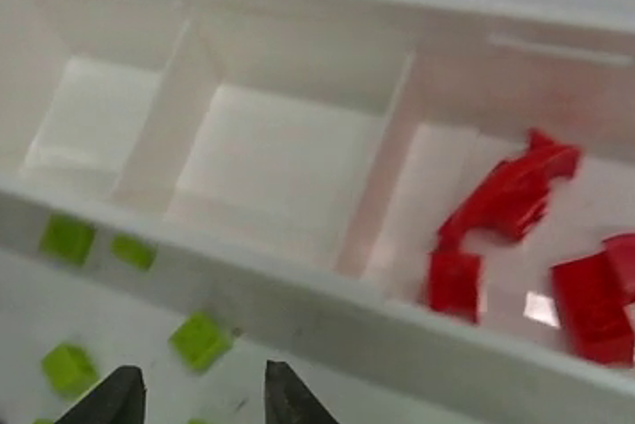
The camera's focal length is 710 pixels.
the white tray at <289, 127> offset left or right of the jaws: 3 cm to the right
the green lego at <68, 237> L-R distance from jaws: 6 cm to the left
the red lego at <586, 291> lateral side vs the fingertips: right
the lime green brick at <72, 373> from gripper fingertips: 13 cm
the white tray offset from the gripper tips along pointing direction: 15 cm
